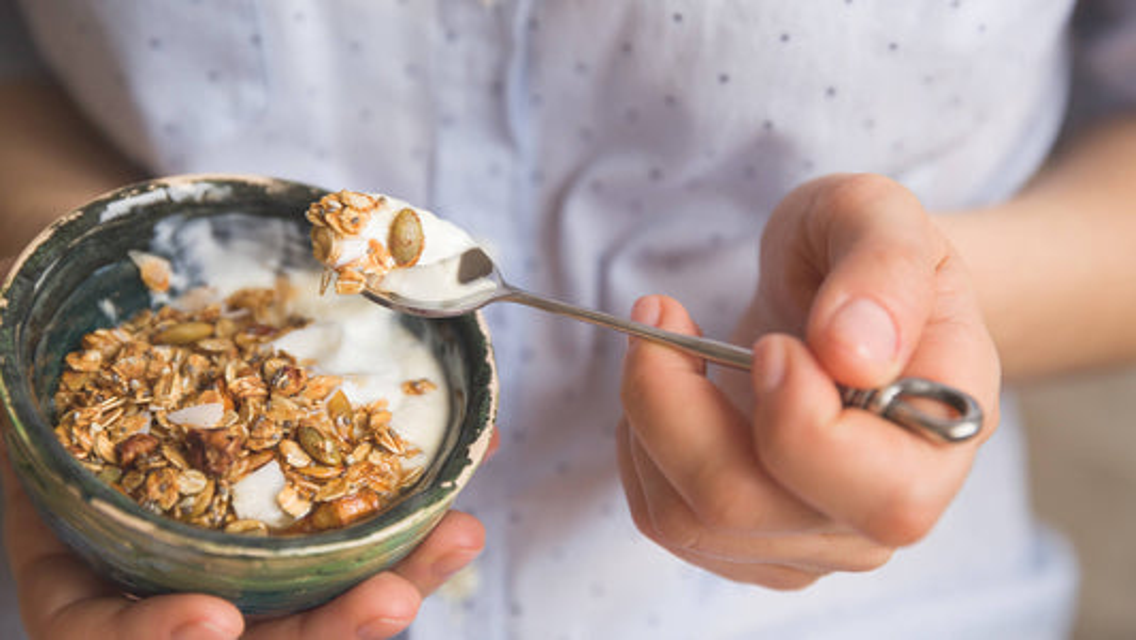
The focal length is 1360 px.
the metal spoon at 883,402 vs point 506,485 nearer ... The metal spoon at 883,402.
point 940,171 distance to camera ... 438mm.
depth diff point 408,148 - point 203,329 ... 65mm.
